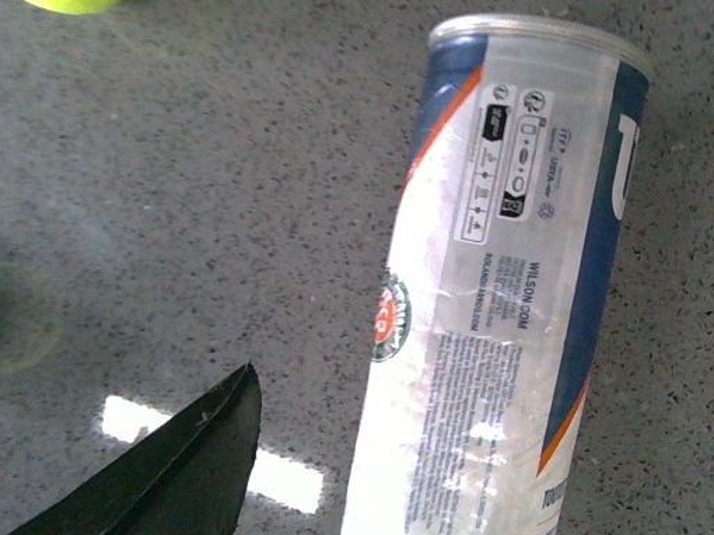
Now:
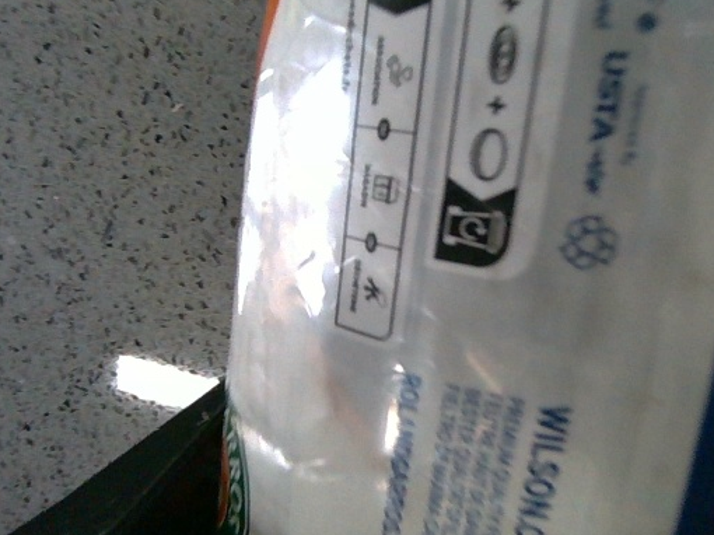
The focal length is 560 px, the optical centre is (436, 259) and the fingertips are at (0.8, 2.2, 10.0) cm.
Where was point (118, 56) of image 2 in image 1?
[317, 132]
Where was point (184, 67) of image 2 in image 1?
[356, 142]
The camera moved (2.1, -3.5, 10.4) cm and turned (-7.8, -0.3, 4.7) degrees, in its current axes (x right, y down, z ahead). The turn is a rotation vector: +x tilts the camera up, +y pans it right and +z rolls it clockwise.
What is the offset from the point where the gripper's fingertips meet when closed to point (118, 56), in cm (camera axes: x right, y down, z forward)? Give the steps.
In image 1: (317, 132)
Lens distortion: small
Corrected for the turn = (317, 132) rotated by (7.8, 0.3, -4.7) degrees = (302, 60)
Shift in x = 302 - 118 = 184 px
Pixels from centre = 302 - 436 = -134 px
Depth = (focal length × move right - pixels from centre × move ahead) / shift = (560 × 2.1 - (-134) × 10.4) / 184 = (1176 - (-1393.6)) / 184 = 2569.6 / 184 = 14.0 cm
Right of the camera ≈ -8.1 cm
Down from the camera ≈ -5.1 cm
From the fingertips = (right, down, depth) - fingertips = (-8.1, -5.1, 14.0) - (0.8, 2.2, 10.0) = (-8.9, -7.3, 4.0) cm
Between the fingers? no
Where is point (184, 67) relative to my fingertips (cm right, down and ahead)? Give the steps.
In image 1: (356, 142)
Lens distortion: small
Corrected for the turn = (356, 142) rotated by (7.8, 0.3, -4.7) degrees = (343, 67)
Shift in x = 343 - 184 = 159 px
Pixels from centre = 343 - 436 = -93 px
Depth = (focal length × move right - pixels from centre × move ahead) / shift = (560 × 2.1 - (-93) × 10.4) / 159 = (1176 - (-967.2)) / 159 = 2143.2 / 159 = 13.5 cm
Right of the camera = (x - centre x) × depth / focal length = (184 - 436) × 13.5 / 560 = -6.1 cm
Down from the camera = (y - centre y) × depth / focal length = (67 - 259) × 13.5 / 560 = -4.6 cm
From the fingertips = (right, down, depth) - fingertips = (-6.1, -4.6, 13.5) - (0.8, 2.2, 10.0) = (-6.9, -6.8, 3.5) cm
Between the fingers? no
